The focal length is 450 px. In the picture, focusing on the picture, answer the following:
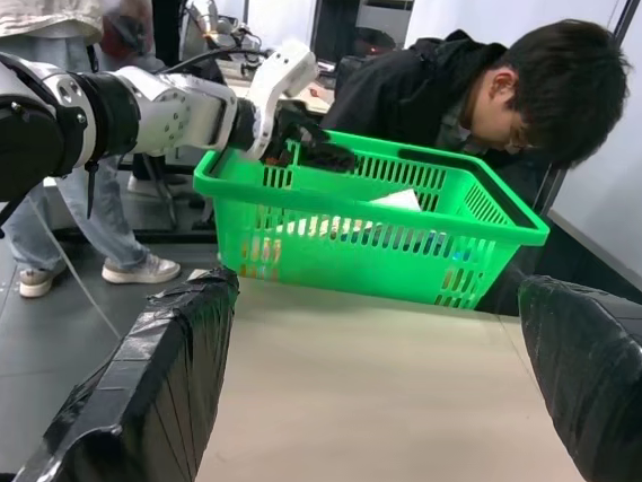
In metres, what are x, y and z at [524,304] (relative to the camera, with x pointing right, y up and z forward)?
(0.047, -0.015, 0.102)

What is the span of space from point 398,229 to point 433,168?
0.891 feet

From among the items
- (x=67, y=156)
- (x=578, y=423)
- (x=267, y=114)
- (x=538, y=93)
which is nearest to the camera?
(x=578, y=423)

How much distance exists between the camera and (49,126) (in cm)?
26.9

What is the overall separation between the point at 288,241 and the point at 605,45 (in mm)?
559

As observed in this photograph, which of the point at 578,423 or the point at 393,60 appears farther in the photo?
the point at 393,60

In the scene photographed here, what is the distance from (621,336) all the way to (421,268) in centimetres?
46.9

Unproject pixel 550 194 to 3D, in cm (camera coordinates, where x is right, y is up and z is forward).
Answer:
(49.5, 10.0, 95.2)

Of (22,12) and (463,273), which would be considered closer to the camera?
(463,273)

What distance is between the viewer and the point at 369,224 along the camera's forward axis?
1.687ft

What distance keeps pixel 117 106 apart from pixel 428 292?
1.265ft

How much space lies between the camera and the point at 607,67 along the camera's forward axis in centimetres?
65.3

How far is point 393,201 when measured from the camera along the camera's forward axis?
23.99 inches

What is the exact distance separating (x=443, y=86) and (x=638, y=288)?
0.524m

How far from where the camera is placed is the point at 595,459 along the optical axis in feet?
0.229

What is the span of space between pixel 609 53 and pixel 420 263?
453 millimetres

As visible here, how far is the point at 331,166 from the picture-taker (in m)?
0.561

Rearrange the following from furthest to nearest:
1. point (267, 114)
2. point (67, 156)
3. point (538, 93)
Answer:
point (538, 93) > point (267, 114) > point (67, 156)

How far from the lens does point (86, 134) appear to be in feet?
1.006

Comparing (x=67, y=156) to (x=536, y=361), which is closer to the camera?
(x=536, y=361)

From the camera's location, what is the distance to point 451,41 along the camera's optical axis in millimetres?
846

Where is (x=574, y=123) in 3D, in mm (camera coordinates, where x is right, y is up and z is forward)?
(391, 181, 678)

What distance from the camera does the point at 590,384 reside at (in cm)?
7.1
